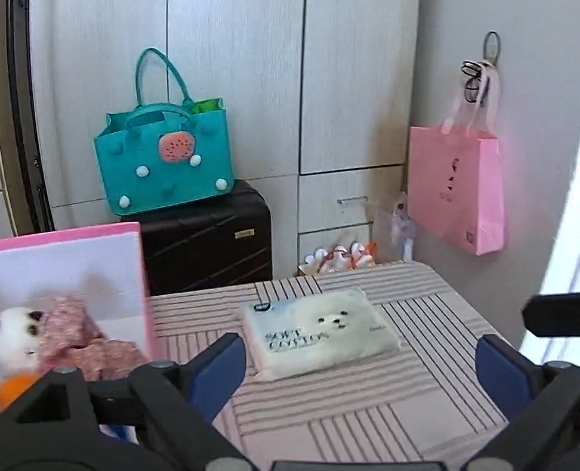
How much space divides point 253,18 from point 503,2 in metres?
0.60

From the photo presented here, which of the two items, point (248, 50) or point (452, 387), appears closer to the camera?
point (452, 387)

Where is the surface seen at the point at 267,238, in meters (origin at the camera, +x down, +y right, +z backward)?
(0.006, -0.055, -1.054)

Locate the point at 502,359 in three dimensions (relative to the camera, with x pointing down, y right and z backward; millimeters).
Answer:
(35, 57, -109)

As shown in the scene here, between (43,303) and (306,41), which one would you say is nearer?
(43,303)

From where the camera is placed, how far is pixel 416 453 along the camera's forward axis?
0.30 meters

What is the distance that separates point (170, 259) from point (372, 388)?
70.0 cm

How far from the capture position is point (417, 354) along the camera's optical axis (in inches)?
15.90

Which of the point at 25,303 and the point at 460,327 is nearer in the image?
the point at 25,303

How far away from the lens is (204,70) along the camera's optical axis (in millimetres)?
1036

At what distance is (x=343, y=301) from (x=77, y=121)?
86.7cm

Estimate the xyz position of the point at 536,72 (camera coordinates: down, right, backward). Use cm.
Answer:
(-33.4, 48.3, -75.2)

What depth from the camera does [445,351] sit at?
1.330ft

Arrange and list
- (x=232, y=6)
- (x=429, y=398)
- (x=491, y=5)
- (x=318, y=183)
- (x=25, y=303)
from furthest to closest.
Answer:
(x=318, y=183) > (x=232, y=6) > (x=491, y=5) > (x=25, y=303) > (x=429, y=398)

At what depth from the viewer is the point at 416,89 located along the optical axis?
123.7 cm

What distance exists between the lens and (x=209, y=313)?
0.46 m

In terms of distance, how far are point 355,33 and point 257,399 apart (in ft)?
3.37

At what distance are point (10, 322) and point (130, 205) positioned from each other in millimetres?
659

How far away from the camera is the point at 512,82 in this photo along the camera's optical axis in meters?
0.83

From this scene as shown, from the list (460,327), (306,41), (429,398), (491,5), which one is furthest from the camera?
(306,41)

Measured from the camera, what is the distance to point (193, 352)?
1.342 ft

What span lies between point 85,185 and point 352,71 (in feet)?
2.53

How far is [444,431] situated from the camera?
0.32 m
